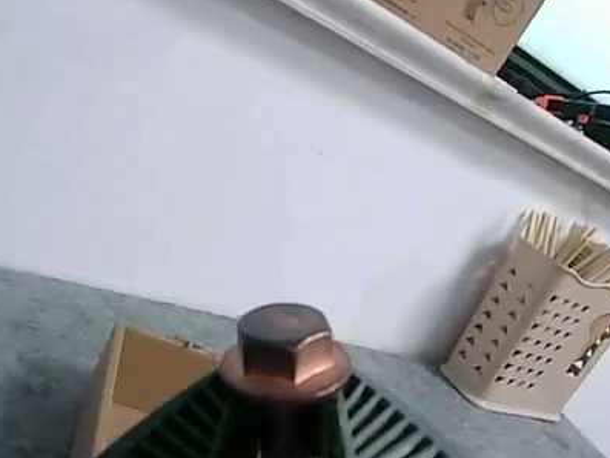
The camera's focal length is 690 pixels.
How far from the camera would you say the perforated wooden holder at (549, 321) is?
Around 65.9 cm.
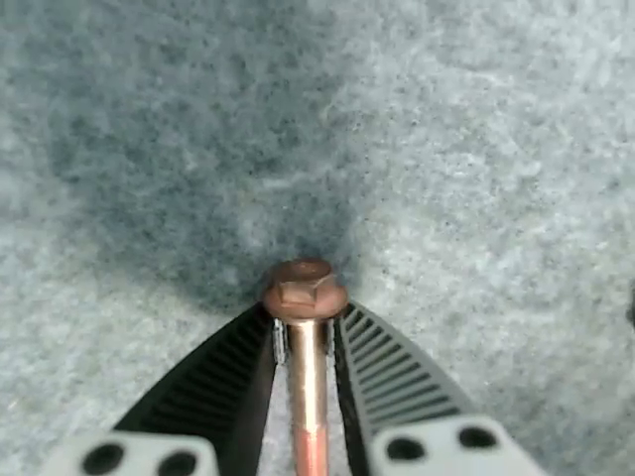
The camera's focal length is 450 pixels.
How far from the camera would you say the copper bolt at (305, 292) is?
Around 11.3 cm.
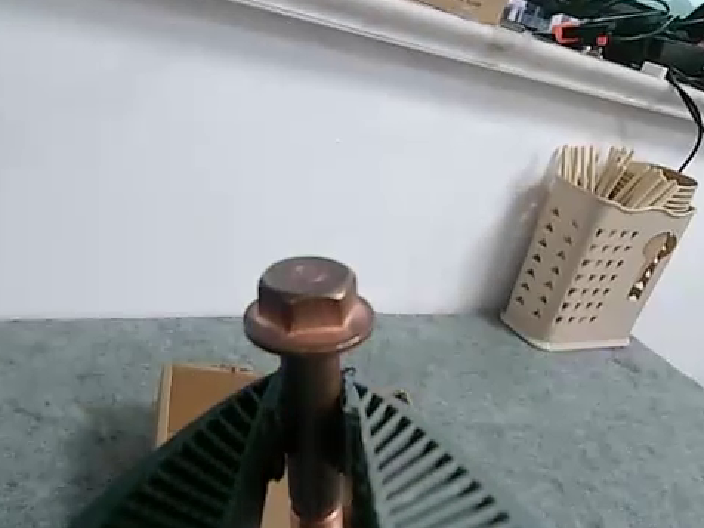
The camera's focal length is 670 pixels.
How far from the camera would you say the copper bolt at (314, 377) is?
Around 11.6 cm.
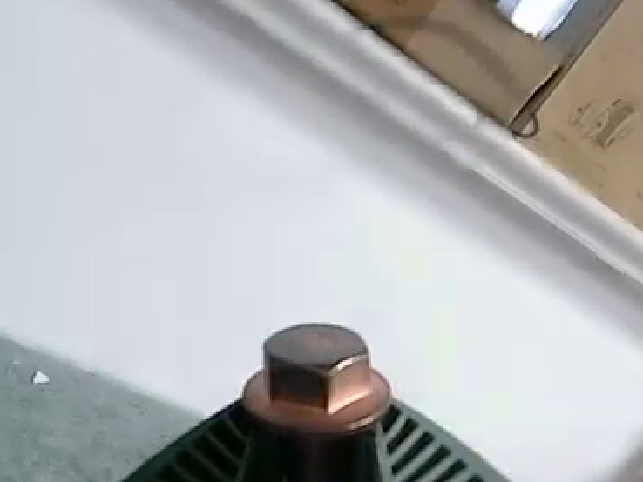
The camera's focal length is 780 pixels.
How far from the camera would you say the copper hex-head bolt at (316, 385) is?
Around 11.4 cm.
